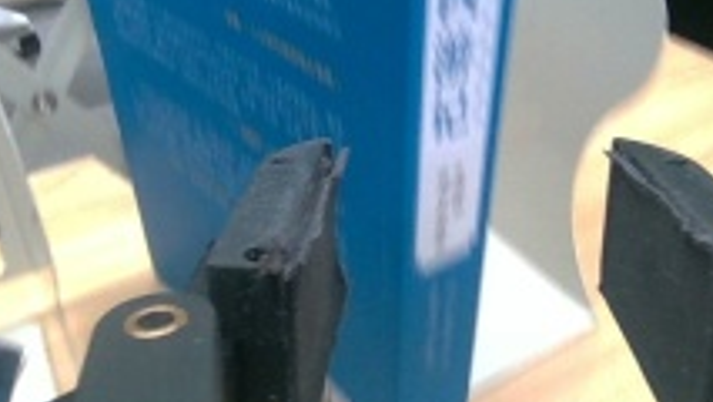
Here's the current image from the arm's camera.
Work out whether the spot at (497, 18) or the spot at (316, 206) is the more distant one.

I think the spot at (497, 18).

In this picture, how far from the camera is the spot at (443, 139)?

Approximately 6.2 in.

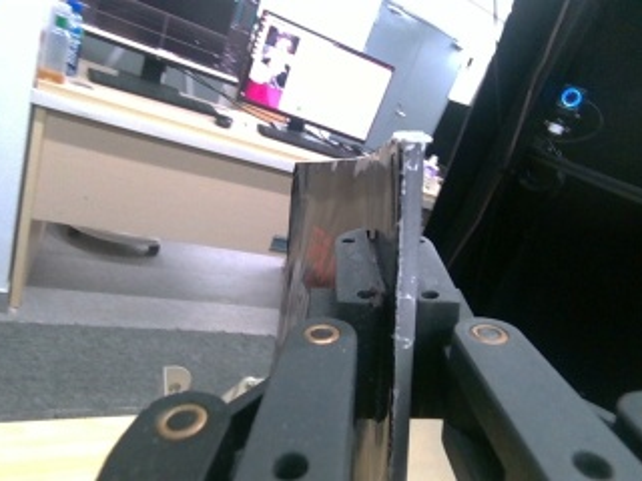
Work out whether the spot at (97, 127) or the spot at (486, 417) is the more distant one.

I think the spot at (97, 127).

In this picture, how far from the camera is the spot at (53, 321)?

Approximately 58.2 in.

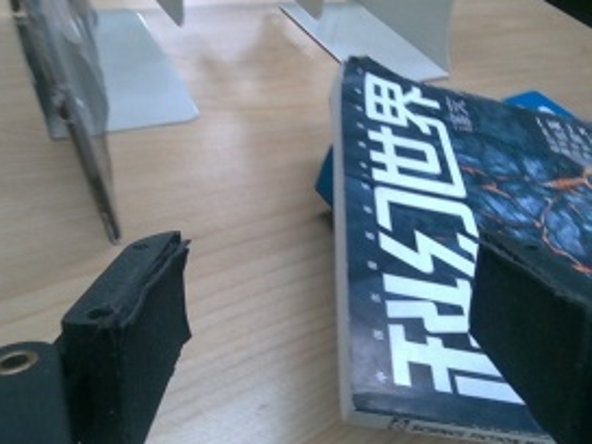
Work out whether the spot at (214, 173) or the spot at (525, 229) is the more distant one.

I think the spot at (214, 173).

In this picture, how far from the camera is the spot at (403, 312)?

Approximately 5.8 in.

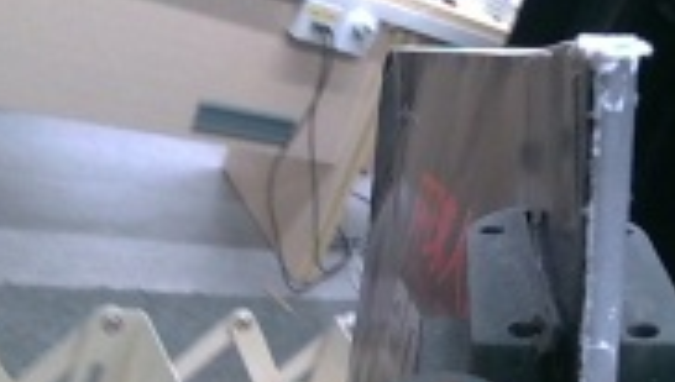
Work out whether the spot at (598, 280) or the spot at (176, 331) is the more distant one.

I think the spot at (176, 331).

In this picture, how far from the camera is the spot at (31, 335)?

Approximately 61.3 in.

